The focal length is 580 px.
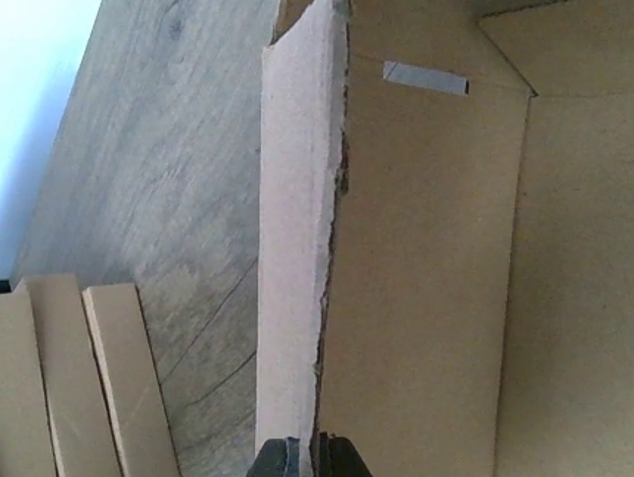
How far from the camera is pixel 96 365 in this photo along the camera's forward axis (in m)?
0.330

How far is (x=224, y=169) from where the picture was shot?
0.284 metres

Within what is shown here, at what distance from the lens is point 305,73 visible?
3.29 inches

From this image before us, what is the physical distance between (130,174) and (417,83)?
262mm

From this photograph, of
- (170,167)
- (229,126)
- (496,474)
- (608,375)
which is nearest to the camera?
(608,375)

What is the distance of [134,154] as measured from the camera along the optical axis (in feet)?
1.165

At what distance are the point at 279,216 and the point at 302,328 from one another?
0.069 ft

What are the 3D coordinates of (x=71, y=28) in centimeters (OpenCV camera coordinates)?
(-18.0, -15.3, 42.2)

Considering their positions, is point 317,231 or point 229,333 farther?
point 229,333

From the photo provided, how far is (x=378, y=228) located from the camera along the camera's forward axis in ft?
0.455

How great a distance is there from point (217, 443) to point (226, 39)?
20.5 centimetres

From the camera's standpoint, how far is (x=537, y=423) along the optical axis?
16.7cm

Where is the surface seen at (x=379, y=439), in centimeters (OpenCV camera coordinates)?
(1.6, 5.0, 14.4)

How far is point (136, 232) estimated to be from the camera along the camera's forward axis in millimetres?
359

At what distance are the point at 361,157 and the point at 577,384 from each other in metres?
0.089

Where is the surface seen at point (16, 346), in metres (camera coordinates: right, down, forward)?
(-0.159, 0.057, 0.300)

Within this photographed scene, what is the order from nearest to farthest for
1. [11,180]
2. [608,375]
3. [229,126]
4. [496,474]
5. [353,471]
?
[353,471] < [608,375] < [496,474] < [229,126] < [11,180]

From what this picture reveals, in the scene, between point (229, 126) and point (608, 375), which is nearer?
point (608, 375)

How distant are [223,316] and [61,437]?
11.1cm

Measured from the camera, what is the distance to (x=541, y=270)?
0.165 m

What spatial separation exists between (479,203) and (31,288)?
0.877 feet

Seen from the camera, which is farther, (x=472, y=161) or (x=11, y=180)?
(x=11, y=180)

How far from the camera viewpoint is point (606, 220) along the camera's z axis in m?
0.153
